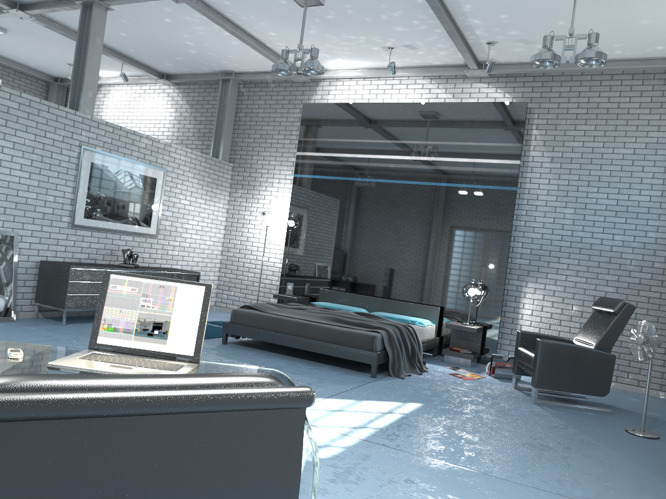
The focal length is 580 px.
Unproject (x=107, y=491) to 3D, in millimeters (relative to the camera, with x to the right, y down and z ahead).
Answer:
(-256, 275, 654)

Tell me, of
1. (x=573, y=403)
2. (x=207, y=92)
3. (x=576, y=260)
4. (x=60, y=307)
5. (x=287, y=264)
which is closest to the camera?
(x=573, y=403)

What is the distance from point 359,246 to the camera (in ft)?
27.8

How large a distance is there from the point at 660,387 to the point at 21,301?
7487 mm

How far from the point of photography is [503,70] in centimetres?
763

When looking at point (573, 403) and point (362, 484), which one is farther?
point (573, 403)

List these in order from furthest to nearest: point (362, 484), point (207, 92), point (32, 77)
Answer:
point (32, 77), point (207, 92), point (362, 484)

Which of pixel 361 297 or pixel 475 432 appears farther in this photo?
pixel 361 297

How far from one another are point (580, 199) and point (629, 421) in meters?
3.04

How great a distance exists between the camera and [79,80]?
23.6 ft

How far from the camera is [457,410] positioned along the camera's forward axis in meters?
4.87

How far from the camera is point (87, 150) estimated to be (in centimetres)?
711

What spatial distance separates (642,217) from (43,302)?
23.5ft

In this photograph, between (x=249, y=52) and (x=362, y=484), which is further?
(x=249, y=52)

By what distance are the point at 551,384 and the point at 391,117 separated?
4491 mm

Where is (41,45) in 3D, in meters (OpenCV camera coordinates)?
(-4.82, -3.37, 9.53)

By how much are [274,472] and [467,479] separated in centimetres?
281

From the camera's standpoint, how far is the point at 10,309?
20.7 feet

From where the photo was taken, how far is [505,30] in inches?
262

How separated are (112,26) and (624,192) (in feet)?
23.8

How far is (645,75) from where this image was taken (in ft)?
23.3

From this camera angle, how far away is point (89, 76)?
23.2 ft

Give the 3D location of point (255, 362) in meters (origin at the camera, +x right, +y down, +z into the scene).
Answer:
(-0.77, 1.14, 5.78)
